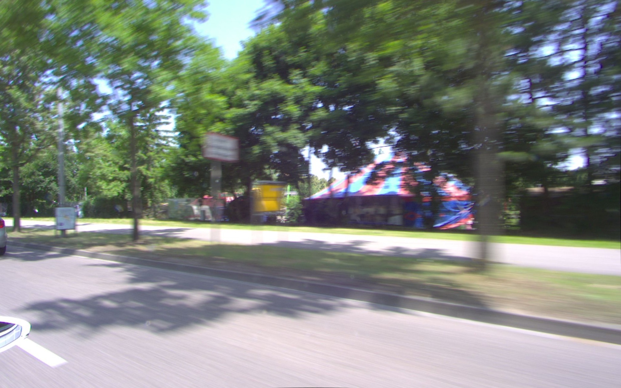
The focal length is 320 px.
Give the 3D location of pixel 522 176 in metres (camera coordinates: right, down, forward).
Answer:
(8.82, -0.92, 13.21)

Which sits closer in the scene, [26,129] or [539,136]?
[539,136]

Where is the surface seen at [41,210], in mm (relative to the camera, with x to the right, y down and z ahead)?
(-31487, 1125, 37148)

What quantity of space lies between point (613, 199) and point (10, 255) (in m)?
21.2

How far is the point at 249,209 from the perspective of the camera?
25.4 m

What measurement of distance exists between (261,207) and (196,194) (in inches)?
620

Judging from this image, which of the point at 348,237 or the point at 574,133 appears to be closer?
the point at 348,237

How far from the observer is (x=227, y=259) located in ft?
23.9

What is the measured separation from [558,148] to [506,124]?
9.98 ft

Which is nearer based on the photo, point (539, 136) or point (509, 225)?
point (539, 136)

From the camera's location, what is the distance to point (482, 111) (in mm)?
5113

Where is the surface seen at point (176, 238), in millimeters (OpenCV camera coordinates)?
(-4883, 1329, 11492)

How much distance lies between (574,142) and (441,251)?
22.7 feet

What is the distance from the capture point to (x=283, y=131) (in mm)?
16367

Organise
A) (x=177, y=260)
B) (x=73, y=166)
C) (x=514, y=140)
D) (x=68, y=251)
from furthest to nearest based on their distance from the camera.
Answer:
(x=73, y=166) → (x=514, y=140) → (x=68, y=251) → (x=177, y=260)

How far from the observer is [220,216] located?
27.1m

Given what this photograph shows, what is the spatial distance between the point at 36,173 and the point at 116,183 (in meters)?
12.8

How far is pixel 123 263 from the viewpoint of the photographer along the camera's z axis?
798 cm

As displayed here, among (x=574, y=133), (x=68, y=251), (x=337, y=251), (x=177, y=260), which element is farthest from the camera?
(x=574, y=133)

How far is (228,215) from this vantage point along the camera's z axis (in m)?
26.0

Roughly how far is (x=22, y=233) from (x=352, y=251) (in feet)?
50.8

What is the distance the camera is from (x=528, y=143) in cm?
1528

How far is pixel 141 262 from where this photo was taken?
7.64 metres
